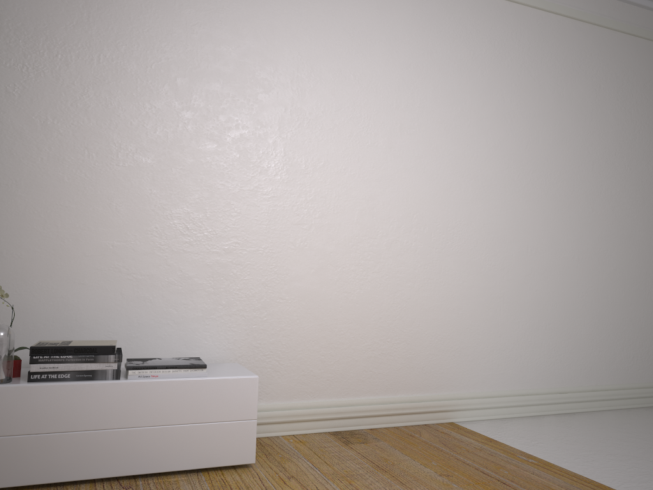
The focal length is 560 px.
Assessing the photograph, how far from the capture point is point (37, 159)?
279 cm

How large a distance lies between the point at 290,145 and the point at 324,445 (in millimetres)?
1695

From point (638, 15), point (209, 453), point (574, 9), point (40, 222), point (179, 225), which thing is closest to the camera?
point (209, 453)

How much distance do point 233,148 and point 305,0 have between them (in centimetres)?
103

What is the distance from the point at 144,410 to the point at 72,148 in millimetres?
1372

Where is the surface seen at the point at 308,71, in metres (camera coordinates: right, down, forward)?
(-0.24, -1.04, 3.38)

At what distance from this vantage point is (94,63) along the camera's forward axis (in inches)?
115

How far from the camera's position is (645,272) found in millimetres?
4409

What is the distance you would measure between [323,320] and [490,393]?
4.23 feet

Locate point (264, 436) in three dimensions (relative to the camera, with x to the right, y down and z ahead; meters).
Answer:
(-0.47, 1.06, 3.14)

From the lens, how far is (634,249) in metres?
4.37

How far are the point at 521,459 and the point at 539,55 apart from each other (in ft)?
9.17

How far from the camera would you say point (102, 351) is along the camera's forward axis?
2411 millimetres

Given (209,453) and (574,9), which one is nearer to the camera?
(209,453)

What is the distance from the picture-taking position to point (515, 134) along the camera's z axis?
398cm

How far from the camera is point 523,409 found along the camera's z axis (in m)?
3.85

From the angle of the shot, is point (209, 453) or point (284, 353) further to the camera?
point (284, 353)

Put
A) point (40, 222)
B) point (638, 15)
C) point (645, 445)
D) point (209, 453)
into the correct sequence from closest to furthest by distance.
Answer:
1. point (209, 453)
2. point (40, 222)
3. point (645, 445)
4. point (638, 15)

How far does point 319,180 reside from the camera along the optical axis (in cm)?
337

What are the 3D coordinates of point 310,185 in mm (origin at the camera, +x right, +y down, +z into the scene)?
(-230, -353, 3347)

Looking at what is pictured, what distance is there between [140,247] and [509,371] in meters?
2.50

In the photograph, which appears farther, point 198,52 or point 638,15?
point 638,15

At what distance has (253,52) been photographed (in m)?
3.25
